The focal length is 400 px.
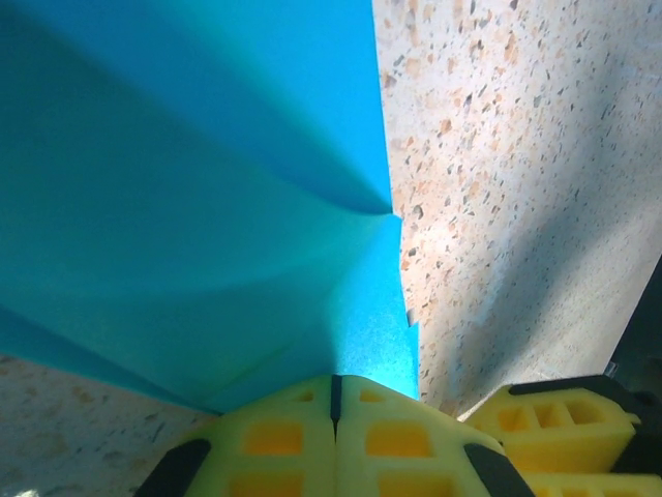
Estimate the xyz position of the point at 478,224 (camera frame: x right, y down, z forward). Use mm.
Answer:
(42, -7, 116)

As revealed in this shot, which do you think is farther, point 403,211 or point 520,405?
point 520,405

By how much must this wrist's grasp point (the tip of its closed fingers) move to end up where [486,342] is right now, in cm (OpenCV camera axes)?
(6.1, 0.3, 6.6)

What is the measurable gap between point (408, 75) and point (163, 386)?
0.068 m

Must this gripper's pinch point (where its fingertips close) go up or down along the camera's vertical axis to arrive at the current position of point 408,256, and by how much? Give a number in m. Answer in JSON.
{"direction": "up", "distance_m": 0.032}

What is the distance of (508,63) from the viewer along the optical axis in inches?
3.72

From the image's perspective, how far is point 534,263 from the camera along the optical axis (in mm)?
163

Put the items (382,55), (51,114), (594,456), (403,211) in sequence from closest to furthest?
(51,114) < (382,55) < (403,211) < (594,456)

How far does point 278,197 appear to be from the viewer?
2.48 inches

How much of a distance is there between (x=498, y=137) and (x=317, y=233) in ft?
0.205

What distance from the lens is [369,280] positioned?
87mm

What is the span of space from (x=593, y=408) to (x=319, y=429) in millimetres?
118

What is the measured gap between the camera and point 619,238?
260mm

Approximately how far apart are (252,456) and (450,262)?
75 mm

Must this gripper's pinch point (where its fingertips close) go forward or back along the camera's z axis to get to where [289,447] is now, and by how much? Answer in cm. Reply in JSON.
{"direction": "back", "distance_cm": 2.2}

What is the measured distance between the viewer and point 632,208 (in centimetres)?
25.3

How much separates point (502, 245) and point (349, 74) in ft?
0.301

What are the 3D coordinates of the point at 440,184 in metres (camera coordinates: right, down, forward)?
(0.026, -0.015, 0.095)

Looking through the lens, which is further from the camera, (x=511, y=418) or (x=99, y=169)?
(x=511, y=418)

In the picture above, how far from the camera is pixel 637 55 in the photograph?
6.00 inches

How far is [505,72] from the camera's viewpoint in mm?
95

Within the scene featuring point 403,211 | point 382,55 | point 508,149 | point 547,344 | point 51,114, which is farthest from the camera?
point 547,344

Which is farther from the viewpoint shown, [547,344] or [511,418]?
[547,344]

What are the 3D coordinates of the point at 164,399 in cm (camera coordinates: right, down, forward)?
(-2.7, 2.4, 6.4)

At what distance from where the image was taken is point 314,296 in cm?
7.7

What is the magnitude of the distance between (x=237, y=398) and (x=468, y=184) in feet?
0.245

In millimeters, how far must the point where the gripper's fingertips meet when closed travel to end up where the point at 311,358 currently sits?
15
